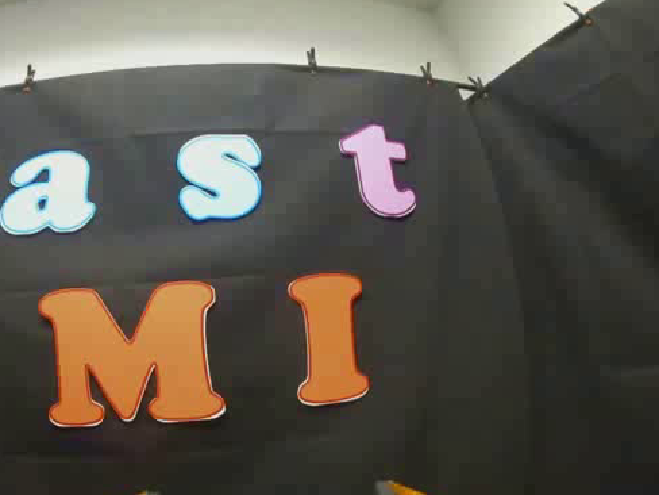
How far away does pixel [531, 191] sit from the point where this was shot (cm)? Its depth is about 106.6 centimeters.
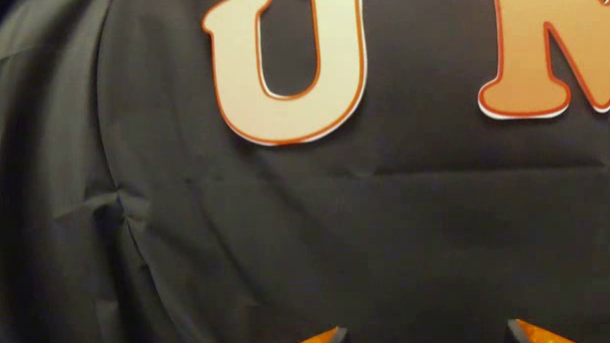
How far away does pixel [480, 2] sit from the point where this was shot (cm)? Its depth is about 33.7 centimeters.
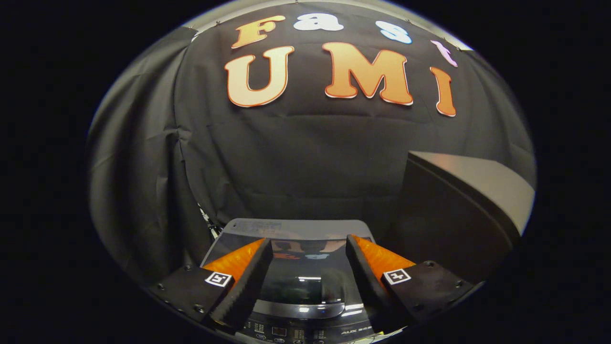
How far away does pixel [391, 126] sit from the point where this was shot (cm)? Its depth is about 53.5 centimeters.
